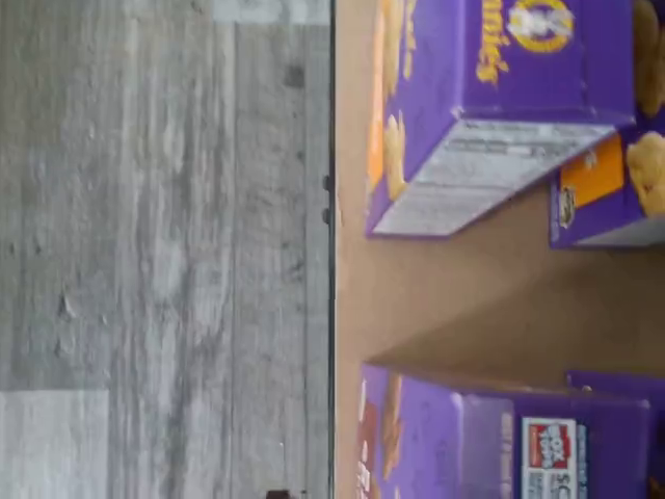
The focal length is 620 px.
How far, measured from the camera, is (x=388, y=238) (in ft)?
1.15

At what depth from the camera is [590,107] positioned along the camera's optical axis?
156mm

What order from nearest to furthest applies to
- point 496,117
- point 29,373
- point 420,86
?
point 496,117
point 420,86
point 29,373

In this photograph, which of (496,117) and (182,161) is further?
(182,161)

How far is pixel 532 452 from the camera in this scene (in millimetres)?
143

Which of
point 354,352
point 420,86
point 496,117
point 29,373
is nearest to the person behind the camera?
point 496,117

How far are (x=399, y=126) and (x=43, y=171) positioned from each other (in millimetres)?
280

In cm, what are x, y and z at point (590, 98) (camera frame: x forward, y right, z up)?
(15.6, 6.2, 4.0)

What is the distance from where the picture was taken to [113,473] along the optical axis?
0.39 m

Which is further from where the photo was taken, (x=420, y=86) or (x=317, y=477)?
(x=317, y=477)

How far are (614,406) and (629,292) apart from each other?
0.23m

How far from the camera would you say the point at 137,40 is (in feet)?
1.40

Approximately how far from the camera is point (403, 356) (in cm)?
34.5

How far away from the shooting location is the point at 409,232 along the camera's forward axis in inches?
12.93

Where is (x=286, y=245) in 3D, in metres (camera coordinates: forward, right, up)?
(0.417, -0.037, 0.010)

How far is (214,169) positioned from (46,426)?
0.19 metres

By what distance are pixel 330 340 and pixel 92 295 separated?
0.530 feet

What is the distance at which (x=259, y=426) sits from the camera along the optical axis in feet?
1.32

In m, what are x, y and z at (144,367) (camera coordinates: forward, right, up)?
(0.400, -0.125, -0.068)

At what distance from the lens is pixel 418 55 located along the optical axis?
0.20 metres

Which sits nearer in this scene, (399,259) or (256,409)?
(399,259)

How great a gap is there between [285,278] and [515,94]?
276 millimetres

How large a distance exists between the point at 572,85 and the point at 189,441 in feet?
1.07
